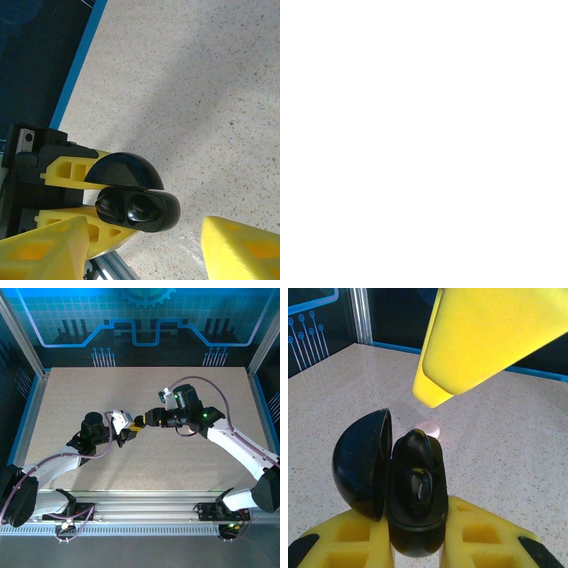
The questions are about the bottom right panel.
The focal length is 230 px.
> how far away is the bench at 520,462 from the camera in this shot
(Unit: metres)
0.376 m
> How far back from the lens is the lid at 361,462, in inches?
2.5 in
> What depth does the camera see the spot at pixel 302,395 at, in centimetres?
51.1 cm
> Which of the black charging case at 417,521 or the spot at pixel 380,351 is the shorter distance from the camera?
The black charging case at 417,521
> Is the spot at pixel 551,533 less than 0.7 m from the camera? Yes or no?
Yes
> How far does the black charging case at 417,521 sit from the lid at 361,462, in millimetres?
23 mm
